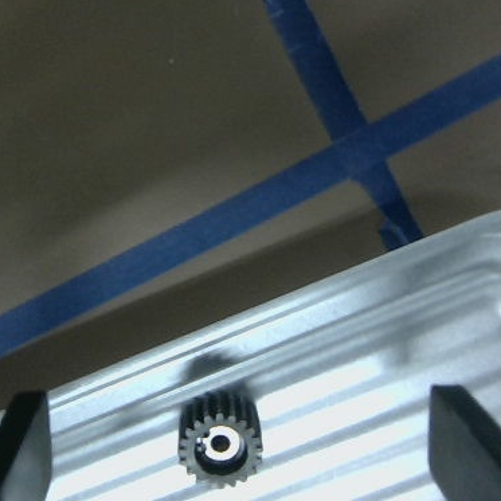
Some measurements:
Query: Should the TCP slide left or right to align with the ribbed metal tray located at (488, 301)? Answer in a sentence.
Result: The ribbed metal tray located at (488, 301) is positioned to the gripper's right.
